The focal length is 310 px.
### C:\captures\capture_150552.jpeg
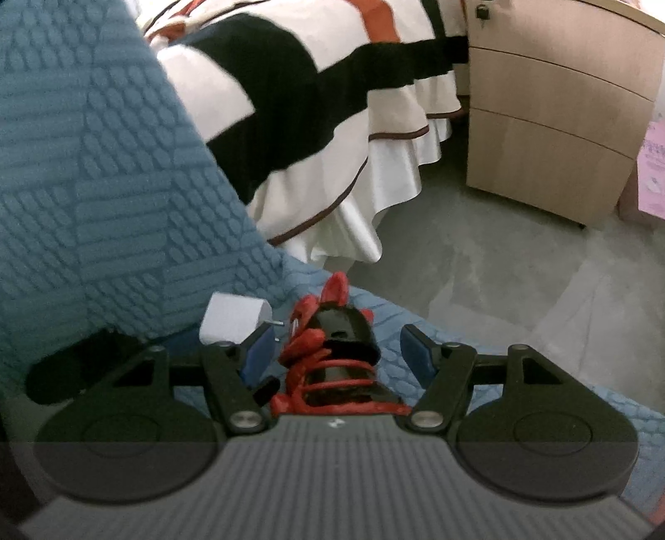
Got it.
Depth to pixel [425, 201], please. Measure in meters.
0.806 meters
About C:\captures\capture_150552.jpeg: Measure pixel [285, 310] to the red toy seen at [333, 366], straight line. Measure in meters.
0.119 meters
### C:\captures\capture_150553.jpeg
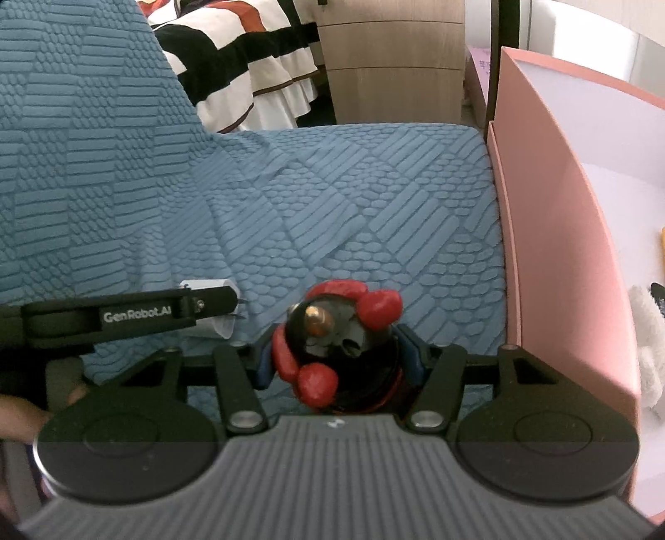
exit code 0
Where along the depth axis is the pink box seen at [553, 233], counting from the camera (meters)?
0.124 meters
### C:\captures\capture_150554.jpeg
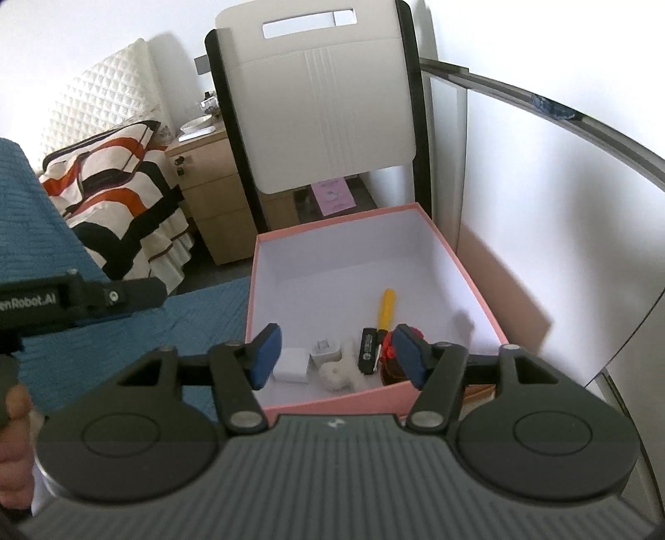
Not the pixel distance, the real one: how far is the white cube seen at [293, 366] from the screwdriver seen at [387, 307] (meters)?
0.180 meters
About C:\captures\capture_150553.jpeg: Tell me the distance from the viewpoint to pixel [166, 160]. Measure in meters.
0.336 meters
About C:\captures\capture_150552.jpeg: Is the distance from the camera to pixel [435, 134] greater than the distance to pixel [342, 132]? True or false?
True
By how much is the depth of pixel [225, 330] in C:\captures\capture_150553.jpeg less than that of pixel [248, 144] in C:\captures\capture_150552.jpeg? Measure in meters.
0.047 meters
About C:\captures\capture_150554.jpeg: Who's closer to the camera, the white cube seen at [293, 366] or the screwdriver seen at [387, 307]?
The white cube
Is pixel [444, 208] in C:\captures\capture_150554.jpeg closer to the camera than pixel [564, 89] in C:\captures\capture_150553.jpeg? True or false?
False
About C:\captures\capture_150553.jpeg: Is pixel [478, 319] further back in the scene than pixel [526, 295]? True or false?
True
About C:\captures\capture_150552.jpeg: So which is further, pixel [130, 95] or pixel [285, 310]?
Pixel [285, 310]
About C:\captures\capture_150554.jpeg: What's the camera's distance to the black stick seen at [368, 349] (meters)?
0.452 meters
